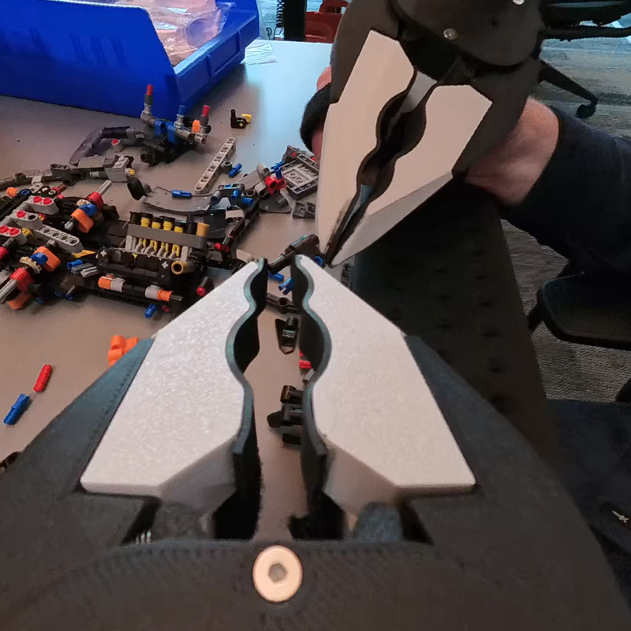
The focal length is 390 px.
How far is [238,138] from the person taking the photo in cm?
37.3

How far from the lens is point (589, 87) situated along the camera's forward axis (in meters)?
2.181

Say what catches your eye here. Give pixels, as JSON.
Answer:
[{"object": "small black lego connector", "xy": [294, 251]}]

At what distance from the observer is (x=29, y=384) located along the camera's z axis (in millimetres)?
203

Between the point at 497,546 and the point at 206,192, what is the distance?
312mm

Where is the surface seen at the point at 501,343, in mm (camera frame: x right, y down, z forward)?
(95, 14, 217)

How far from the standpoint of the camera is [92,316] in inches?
9.19

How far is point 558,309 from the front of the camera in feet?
1.259

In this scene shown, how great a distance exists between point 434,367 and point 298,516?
121 mm

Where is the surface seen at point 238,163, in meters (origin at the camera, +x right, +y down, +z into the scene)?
(-0.071, -0.135, 0.335)

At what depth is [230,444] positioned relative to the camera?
2.72 inches

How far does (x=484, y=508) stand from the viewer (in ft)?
0.210

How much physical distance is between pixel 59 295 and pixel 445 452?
0.250 m

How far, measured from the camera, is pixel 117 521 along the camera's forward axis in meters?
0.057

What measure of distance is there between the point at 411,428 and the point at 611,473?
0.287 metres
